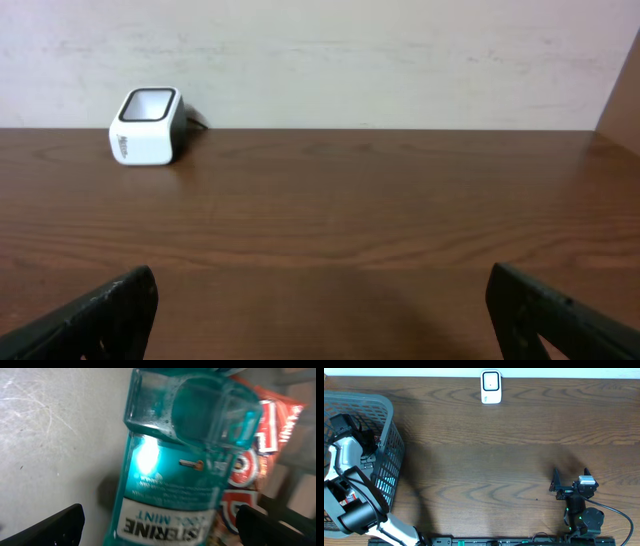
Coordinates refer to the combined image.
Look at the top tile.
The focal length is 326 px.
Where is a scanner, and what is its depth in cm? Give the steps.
Pixel: (147, 127)
Endpoints: (110, 126), (186, 126)
Size in the image = 186 − 110 = 76 px
Real size ≈ 10.9 cm
Distance from the camera = focal length × real size ÷ size in the image = 326 × 10.9 ÷ 76 = 46.8 cm
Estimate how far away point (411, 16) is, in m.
0.516
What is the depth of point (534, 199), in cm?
42.1
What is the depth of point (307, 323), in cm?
26.4
